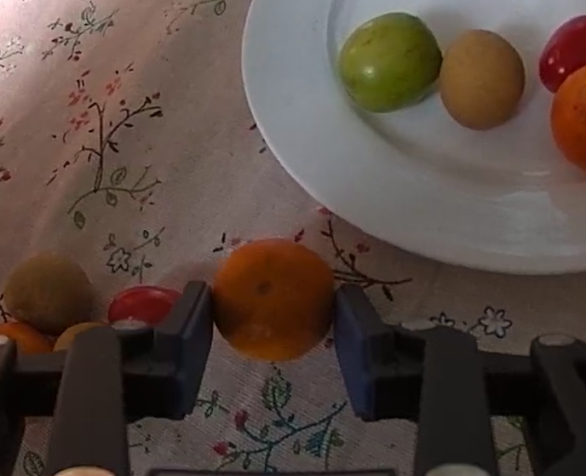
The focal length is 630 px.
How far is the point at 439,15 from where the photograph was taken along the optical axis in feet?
0.721

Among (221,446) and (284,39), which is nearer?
(221,446)

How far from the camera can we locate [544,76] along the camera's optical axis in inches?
7.26

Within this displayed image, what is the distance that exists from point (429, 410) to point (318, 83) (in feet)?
0.511

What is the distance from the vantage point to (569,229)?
6.31 inches

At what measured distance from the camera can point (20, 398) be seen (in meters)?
0.086

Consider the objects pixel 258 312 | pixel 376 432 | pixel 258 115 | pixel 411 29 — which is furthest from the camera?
pixel 258 115

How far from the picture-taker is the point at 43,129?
0.848 ft

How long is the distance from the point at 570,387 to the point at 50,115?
0.803ft

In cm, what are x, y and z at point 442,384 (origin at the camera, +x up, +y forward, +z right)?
(-2.0, 8.2, 2.0)

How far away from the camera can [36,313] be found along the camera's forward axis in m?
0.188

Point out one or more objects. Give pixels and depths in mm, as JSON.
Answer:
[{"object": "white plate", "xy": [450, 207], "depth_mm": 176}]

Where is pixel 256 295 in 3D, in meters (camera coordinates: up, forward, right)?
(-0.013, 0.142, -0.008)

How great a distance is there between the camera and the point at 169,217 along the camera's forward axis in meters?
0.217

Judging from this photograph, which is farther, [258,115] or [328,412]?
[258,115]

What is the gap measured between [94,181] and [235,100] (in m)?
0.062

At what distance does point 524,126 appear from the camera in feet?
0.614

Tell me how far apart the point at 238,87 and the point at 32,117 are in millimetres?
100
